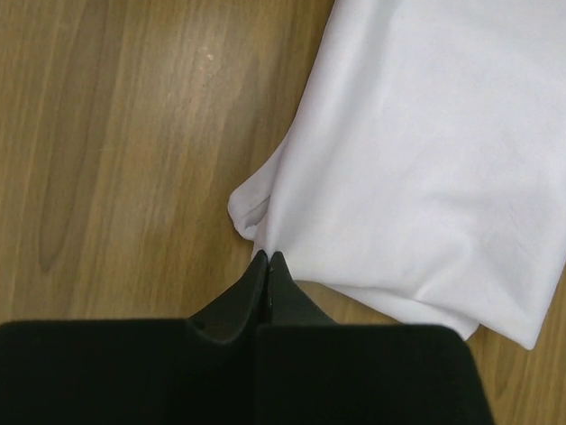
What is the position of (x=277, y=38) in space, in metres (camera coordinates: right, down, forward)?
(-0.003, -0.094, 0.192)

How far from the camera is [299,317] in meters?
0.08

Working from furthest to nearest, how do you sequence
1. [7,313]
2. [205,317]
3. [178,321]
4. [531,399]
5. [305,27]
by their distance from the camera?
[531,399] > [305,27] > [7,313] > [205,317] > [178,321]

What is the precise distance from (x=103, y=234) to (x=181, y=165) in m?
0.05

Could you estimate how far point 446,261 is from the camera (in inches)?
8.01

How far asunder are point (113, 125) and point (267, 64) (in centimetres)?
8.6

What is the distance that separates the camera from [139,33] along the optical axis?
17.5cm

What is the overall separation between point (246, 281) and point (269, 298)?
0.01 m

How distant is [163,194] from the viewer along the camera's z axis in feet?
0.59

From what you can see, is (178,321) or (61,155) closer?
(178,321)

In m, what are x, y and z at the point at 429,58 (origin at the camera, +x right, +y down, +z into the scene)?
(0.083, -0.087, 0.199)

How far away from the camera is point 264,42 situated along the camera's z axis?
0.19 m

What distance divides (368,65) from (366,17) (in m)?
0.02

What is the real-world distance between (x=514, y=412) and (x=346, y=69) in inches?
10.12

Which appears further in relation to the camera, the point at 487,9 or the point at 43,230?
the point at 487,9

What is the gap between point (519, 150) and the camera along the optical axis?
212 millimetres

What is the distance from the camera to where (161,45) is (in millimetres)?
178

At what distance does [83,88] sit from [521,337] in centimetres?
28.2

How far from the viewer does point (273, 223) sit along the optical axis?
0.553 feet

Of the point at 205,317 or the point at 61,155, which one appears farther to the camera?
the point at 61,155

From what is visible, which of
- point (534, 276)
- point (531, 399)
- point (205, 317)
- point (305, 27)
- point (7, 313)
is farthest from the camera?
point (531, 399)

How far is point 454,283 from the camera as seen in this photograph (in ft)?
0.67

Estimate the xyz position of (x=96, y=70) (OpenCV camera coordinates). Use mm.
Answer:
(-91, -69, 172)
